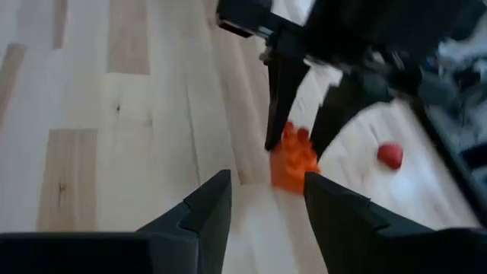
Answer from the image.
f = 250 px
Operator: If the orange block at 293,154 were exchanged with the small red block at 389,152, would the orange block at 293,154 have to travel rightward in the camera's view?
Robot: Yes
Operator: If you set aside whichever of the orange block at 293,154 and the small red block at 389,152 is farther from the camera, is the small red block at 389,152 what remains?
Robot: No
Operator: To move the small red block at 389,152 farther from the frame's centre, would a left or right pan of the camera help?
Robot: Left
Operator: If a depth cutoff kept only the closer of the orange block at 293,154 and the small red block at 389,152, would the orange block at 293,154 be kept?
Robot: Yes
